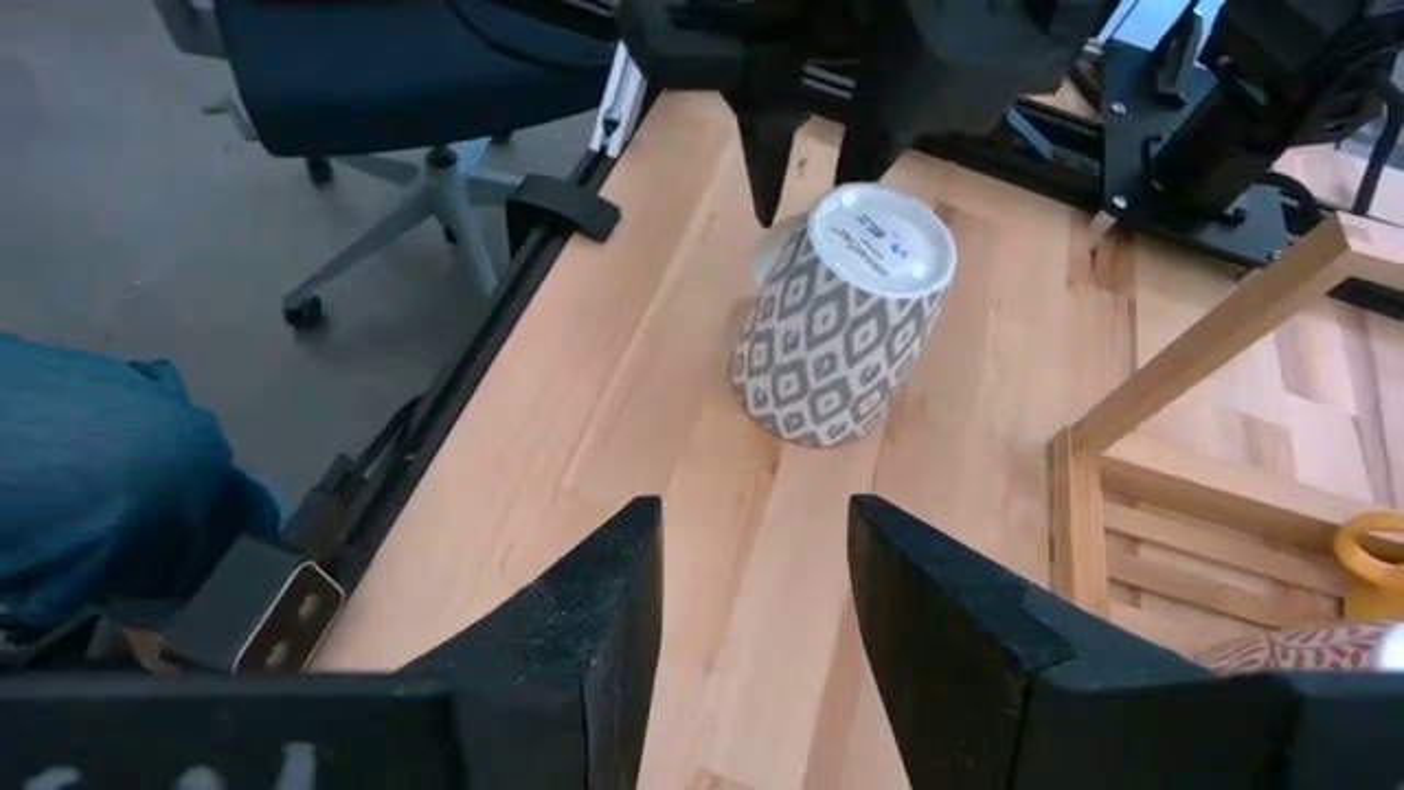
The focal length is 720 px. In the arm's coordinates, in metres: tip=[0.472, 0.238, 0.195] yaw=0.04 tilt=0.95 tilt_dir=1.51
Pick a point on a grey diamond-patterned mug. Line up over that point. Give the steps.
Grey diamond-patterned mug: at (845, 330)
Spot straight below the gripper: (651, 731)
Error right in the picture ≈ 0.067 m
Error up in the picture ≈ 0.140 m
Picture right, in the arm's axes = (cos(yaw), sin(yaw)) = (cos(0.04), sin(0.04)) = (0.999, 0.040)
Picture up, in the arm's axes = (-sin(yaw), cos(yaw)) = (-0.040, 0.999)
Move = error right × picture right + error up × picture up = 0.067 × (0.999, 0.040) + 0.140 × (-0.040, 0.999) = (0.061, 0.143) m
Goal = tip + move = (0.472, 0.238) + (0.061, 0.143) = (0.533, 0.381) m
Length of the move = √(0.061² + 0.143²) = 0.155 m
Lined up before the move (within 0.02 m)? 0.155 ≥ 0.02, so no
